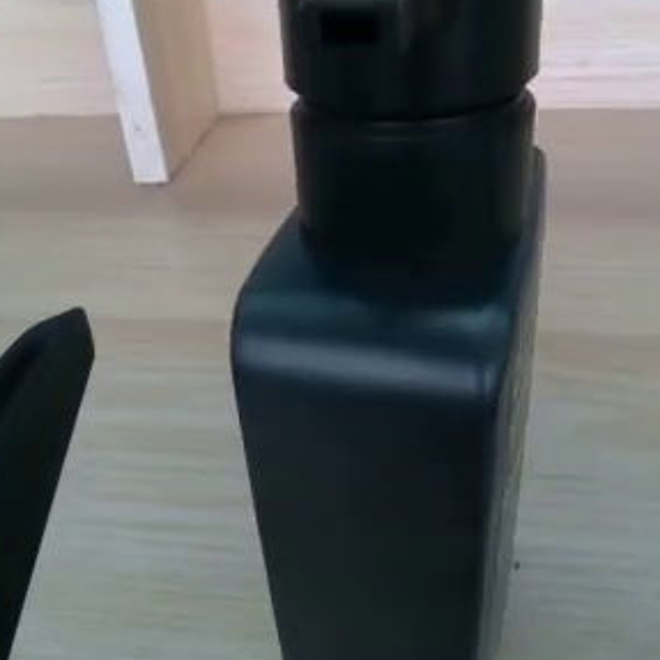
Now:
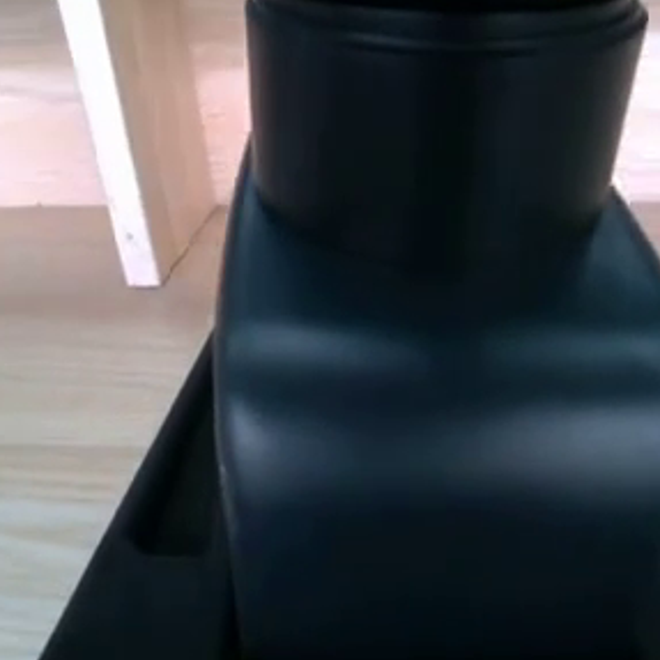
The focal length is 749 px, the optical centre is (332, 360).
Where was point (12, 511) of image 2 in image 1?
hidden
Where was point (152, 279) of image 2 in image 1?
[161, 175]
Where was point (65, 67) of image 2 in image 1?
out of view
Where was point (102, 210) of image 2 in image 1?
[110, 115]
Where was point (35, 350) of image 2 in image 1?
[45, 238]
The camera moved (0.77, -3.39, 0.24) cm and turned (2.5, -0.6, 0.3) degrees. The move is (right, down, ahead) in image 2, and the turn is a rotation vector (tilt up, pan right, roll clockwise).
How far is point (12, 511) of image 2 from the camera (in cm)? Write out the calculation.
In image 1: hidden, so can't triangulate
Depth ≈ 24.7 cm
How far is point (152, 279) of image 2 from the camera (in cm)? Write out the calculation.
In image 1: (161, 175)
Lens distortion: small
With the camera's turn undone = (161, 175) rotated by (-2.5, 0.6, -0.3) degrees = (170, 211)
Shift in y = 211 - 279 = -68 px
Pixels from centre = 211 - 360 = -149 px
Depth = (focal length × move down - pixels from centre × move ahead) / shift = (749 × (-3.39) - (-149) × 0.24) / (-68) = (-2539.11 - (-35.76)) / (-68) = -2503.35 / (-68) = 36.8 cm
